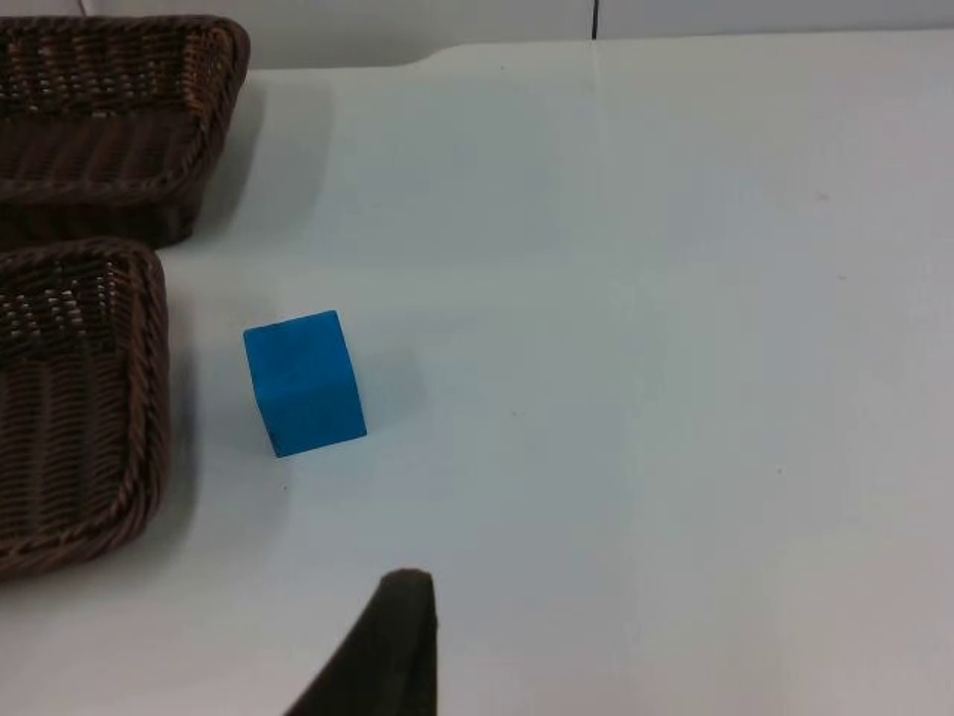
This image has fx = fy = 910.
Compared to 20 millimetres, is the blue cube wider?
(A) No
(B) Yes
-> B
Length of the blue cube (longest side)?
(A) 67 millimetres
(B) 37 millimetres
-> A
